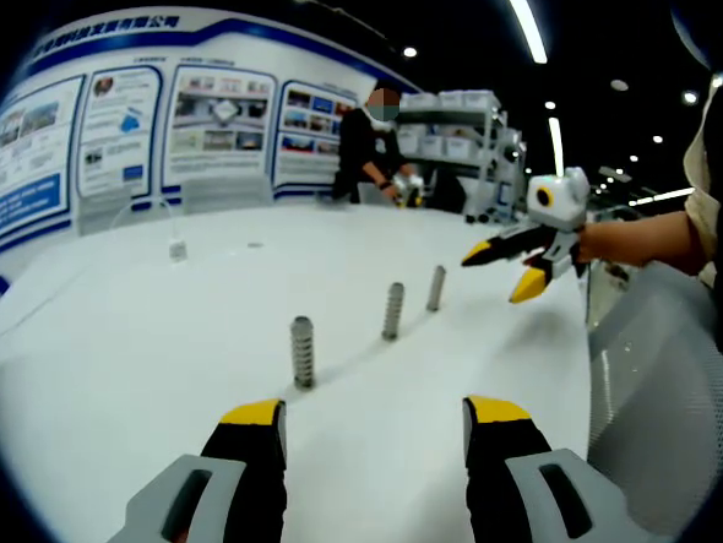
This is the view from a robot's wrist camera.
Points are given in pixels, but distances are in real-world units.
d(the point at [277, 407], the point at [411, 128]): 337 cm
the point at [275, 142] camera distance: 204 cm
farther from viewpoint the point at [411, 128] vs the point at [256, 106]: The point at [411, 128]
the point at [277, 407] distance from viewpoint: 9 cm
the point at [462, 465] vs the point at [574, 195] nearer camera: The point at [462, 465]
